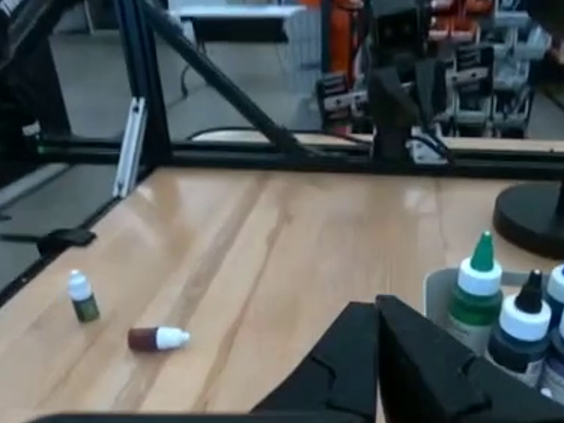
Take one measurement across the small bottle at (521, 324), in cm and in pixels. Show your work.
Actual size ≈ 2.8 cm
Opposite edges: (500, 319), (548, 332)
Size in the image = √((548 - 500)² + (332 - 319)²) = 50 px
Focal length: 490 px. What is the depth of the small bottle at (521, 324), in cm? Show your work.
Depth = focal length · actual size / size in the image = 490 · 2.8 / 50 = 27.4 cm
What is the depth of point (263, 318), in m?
0.434
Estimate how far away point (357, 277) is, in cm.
48.5
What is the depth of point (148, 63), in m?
0.671
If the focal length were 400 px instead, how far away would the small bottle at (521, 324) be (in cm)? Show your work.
Depth = focal length · actual size / size in the image = 400 · 2.8 / 50 = 22.4 cm
